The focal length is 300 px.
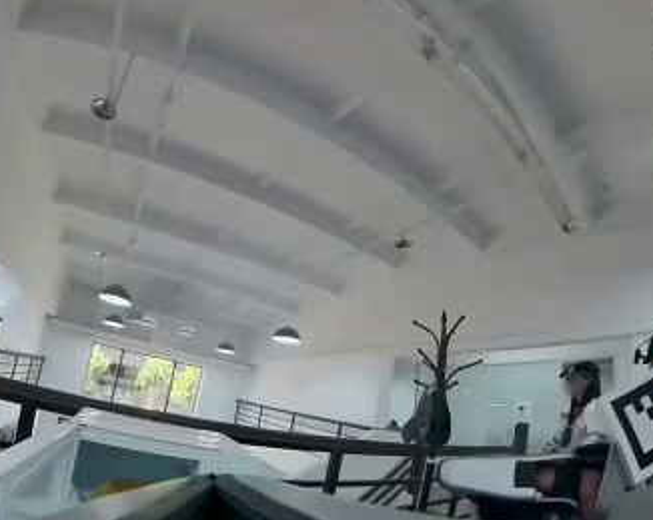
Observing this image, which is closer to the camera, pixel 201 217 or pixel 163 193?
pixel 163 193

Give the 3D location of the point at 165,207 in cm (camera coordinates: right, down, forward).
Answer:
(-234.7, -90.3, 418.6)

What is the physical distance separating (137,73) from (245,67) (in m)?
0.994

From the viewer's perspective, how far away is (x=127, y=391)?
450.5 centimetres

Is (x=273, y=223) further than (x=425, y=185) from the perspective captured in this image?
Yes

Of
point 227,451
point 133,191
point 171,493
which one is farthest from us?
point 133,191

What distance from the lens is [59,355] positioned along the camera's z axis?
3.993 metres

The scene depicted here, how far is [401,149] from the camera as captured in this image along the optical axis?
11.446 feet

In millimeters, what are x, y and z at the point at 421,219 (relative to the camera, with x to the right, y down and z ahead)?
(1288, -563, 4401)

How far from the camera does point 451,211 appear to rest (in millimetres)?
4118

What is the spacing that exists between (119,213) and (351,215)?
3.477 meters

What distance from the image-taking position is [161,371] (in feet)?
16.697

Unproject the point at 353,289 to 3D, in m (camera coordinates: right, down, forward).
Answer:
(0.530, 0.553, 6.142)

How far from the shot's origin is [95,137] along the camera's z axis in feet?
9.187

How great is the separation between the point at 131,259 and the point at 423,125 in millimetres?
4859

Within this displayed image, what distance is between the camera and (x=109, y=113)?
1786 mm

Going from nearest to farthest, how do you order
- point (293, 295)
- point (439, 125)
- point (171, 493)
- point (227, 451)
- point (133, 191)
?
point (171, 493), point (227, 451), point (439, 125), point (133, 191), point (293, 295)

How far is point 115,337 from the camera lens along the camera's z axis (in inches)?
190.55

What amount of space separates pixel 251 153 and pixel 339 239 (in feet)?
6.117

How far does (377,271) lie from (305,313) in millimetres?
1973

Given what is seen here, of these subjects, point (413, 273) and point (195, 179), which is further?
point (413, 273)

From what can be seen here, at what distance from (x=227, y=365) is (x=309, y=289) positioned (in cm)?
241.6

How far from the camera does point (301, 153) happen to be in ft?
11.545
